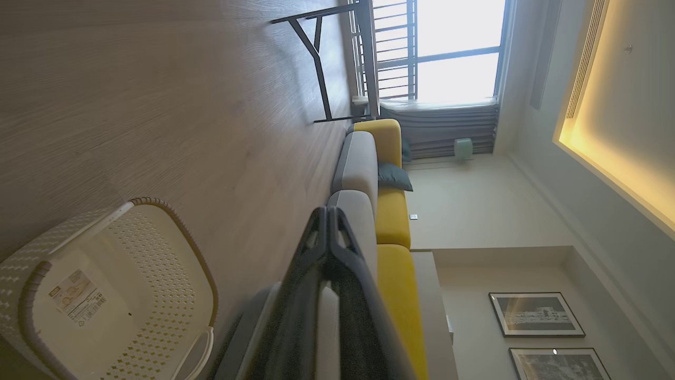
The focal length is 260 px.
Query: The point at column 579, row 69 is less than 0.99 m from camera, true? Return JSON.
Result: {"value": false}
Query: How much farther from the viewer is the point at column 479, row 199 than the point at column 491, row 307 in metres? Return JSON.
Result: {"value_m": 0.77}
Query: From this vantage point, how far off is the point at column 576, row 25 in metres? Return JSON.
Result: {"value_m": 2.34}
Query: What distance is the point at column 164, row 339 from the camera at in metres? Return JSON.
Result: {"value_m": 0.47}
